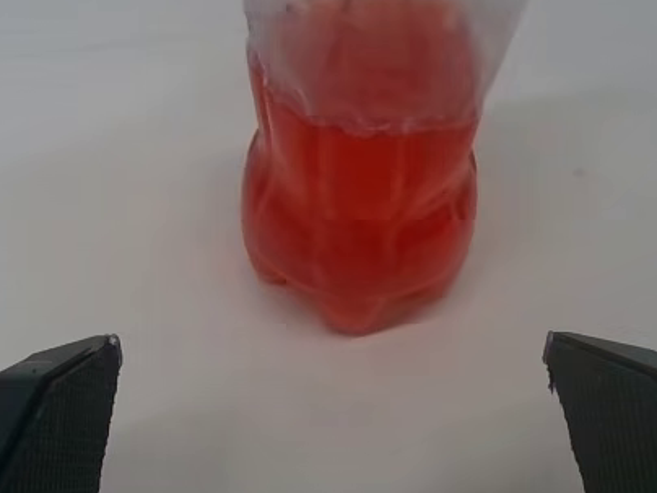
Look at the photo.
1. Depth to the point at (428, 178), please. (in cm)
around 13.3cm
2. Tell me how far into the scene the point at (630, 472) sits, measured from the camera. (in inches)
around 3.2in
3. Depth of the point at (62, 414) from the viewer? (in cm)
around 7.5cm
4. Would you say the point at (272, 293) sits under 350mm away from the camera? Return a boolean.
true
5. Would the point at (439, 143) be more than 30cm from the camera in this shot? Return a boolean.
false
